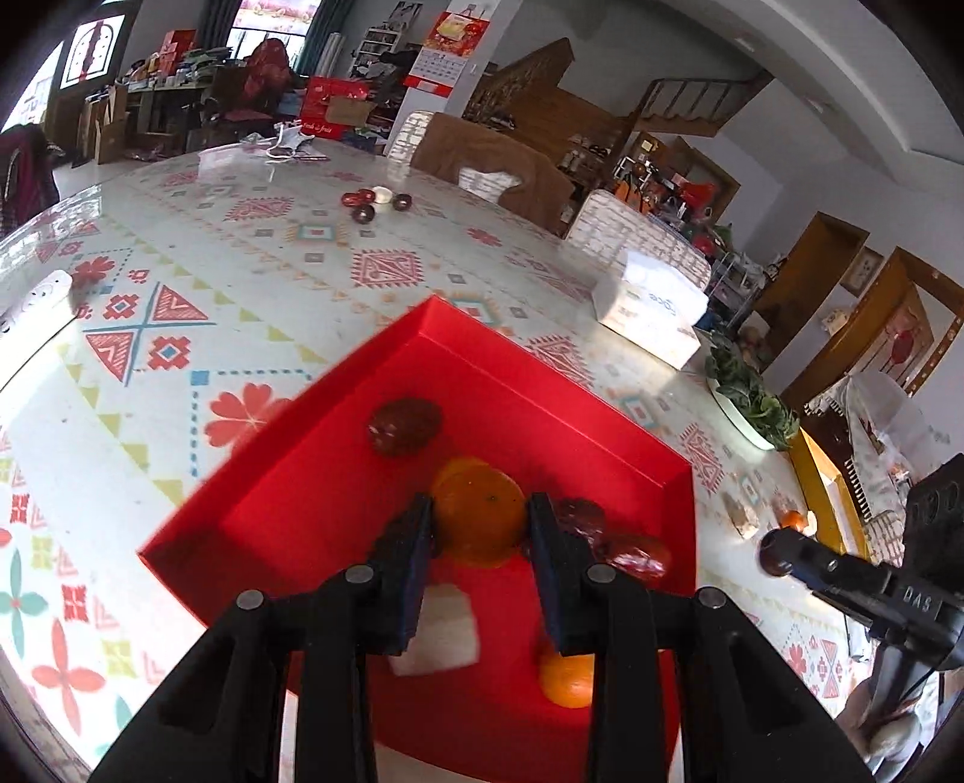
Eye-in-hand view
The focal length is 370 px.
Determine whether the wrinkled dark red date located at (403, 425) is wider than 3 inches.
No.
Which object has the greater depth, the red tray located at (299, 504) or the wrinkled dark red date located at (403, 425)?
The wrinkled dark red date, by depth.
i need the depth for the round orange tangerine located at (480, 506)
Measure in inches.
Somewhere near 4.4 inches.
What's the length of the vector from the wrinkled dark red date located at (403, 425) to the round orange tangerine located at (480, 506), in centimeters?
~8.4 centimeters
